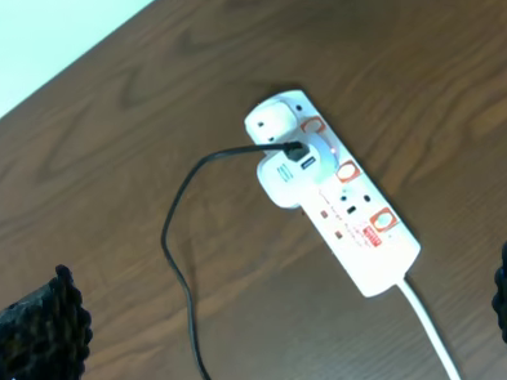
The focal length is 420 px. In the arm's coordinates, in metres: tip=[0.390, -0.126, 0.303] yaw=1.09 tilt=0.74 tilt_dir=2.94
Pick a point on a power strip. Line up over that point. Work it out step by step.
Power strip: pixel (312, 177)
Where the gripper would land: (357, 276)
Error right in the picture: about -0.032 m
Error up in the picture: about 0.083 m
Picture right, in the arm's axes = (cos(yaw), sin(yaw)) = (cos(1.09), sin(1.09)) = (0.462, 0.887)
Picture up, in the arm's axes = (-sin(yaw), cos(yaw)) = (-0.887, 0.462)
Move = error right * picture right + error up * picture up = -0.032 * (0.462, 0.887) + 0.083 * (-0.887, 0.462) = (-0.088, 0.010) m
Target = tip + move = (0.390, -0.126) + (-0.088, 0.010) = (0.302, -0.116) m
Distance to move = sqrt((-0.088)^2 + 0.010^2) = 0.089 m
Lined up already (within 0.02 m)? 0.089 >= 0.02, so no
